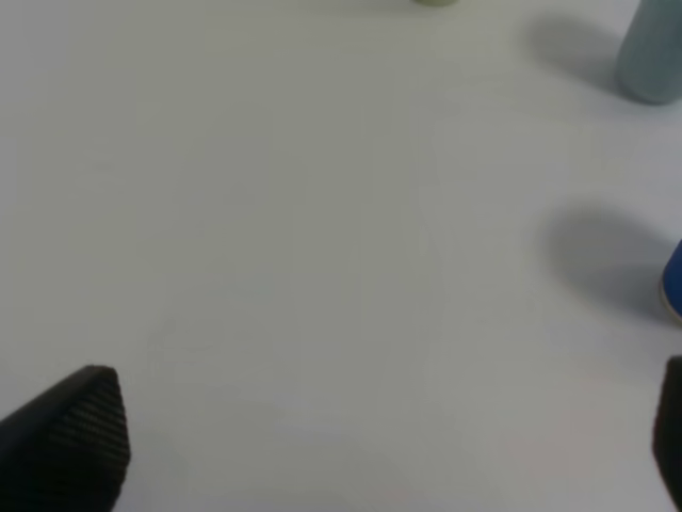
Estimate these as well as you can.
### Tell me the distance between point (507,330) and point (129,396). In centimetres, please. Digits only.
19.1

### For this image, is the camera closer to point (559,410) or not, when compared with point (416,225)? (Y/N)
Y

### Checking: how far is point (584,159) from my camera right now in centimetres? Digits only.
41.2

### Which is farther out, point (129,396) or point (366,214)?
point (366,214)

### Could you estimate how far point (507,330) is from the camera in centimetres? Digits only.
33.8

